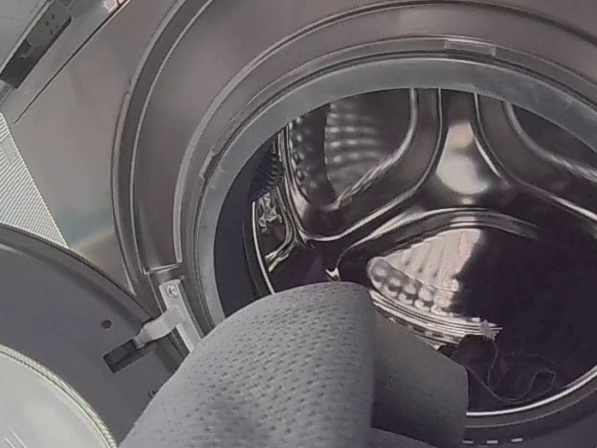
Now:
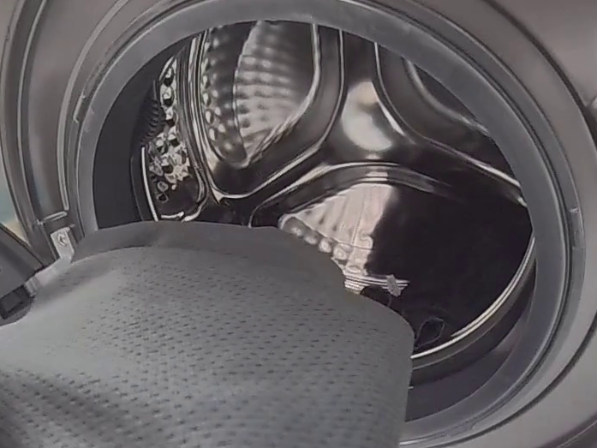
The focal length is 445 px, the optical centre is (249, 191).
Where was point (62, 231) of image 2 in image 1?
[172, 283]
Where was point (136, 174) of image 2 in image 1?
[247, 226]
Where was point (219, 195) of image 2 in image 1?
[305, 237]
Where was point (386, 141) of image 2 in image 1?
[480, 185]
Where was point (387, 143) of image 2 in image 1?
[481, 186]
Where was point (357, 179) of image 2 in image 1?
[449, 224]
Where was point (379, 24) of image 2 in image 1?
[543, 96]
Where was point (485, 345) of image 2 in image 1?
out of view
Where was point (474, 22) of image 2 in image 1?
out of view
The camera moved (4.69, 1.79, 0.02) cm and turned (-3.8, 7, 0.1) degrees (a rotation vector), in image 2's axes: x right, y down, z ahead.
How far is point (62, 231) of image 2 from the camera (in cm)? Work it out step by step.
Same point in image 1: (172, 283)
Lens distortion: too large to triangulate
Estimated depth ≈ 34.0 cm
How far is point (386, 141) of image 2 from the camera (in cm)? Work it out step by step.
Same point in image 1: (480, 185)
Lens distortion: too large to triangulate
Estimated depth ≈ 47.7 cm
